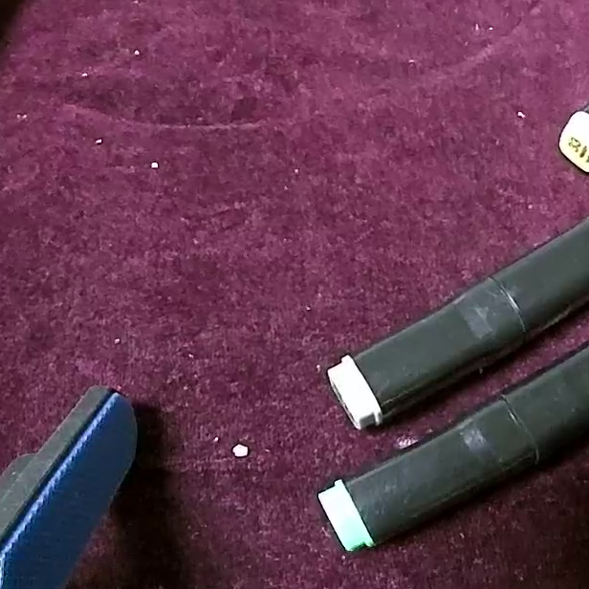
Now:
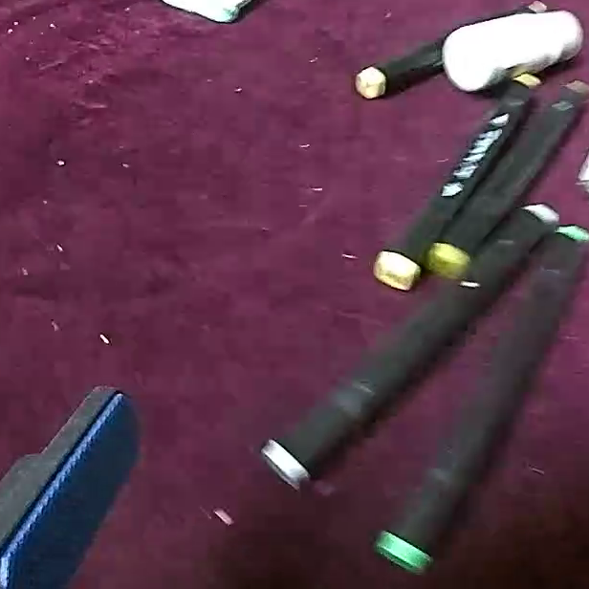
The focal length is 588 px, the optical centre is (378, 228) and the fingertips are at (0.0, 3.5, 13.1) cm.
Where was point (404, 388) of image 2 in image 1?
[571, 315]
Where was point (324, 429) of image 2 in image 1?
[433, 353]
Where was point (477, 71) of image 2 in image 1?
out of view
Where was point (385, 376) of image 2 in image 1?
[543, 292]
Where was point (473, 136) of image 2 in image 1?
out of view
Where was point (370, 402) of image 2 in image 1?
[514, 325]
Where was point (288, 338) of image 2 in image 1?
[410, 207]
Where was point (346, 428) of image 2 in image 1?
[469, 357]
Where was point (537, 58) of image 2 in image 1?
out of view
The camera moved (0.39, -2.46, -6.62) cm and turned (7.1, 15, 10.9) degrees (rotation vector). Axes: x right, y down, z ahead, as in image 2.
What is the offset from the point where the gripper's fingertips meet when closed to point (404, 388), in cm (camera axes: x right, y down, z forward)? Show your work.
In image 1: (571, 315)
Lens distortion: too large to triangulate
Estimated depth ≈ 18.3 cm
Right of the camera = (x - centre x) × depth / focal length = (404 - 378) × 18.3 / 588 = 0.8 cm
Down from the camera = (y - centre y) × depth / focal length = (388 - 228) × 18.3 / 588 = 5.0 cm
From the fingertips = (right, down, depth) - fingertips = (0.8, 5.0, 18.3) - (0.0, 3.5, 13.1) = (0.8, 1.5, 5.2) cm
Would closing now pinch that exact spot? no
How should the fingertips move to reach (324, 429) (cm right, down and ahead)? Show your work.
In image 1: (433, 353)
Lens distortion: too large to triangulate
Estimated depth ≈ 16.6 cm
Right of the camera ≈ -1.6 cm
Down from the camera ≈ 6.0 cm
From the fingertips = (right, down, depth) - fingertips = (-1.6, 6.0, 16.6) - (0.0, 3.5, 13.1) = (-1.6, 2.5, 3.5) cm
Would closing now pinch that exact spot? no
